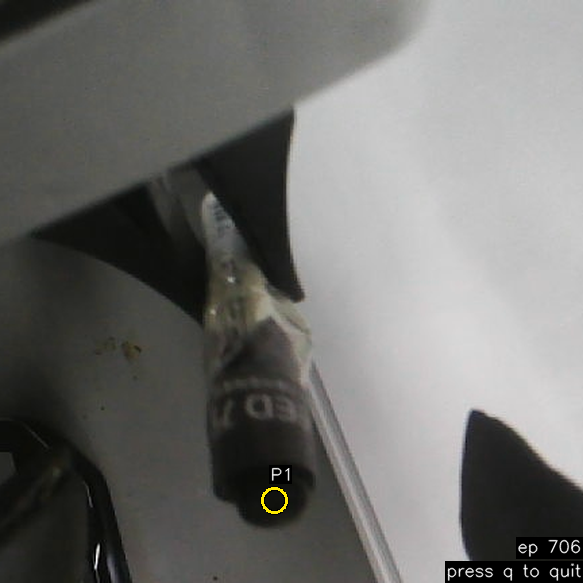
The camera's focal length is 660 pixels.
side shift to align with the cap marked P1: left: 0.1 cm
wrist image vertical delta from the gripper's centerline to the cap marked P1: down: 0.3 cm
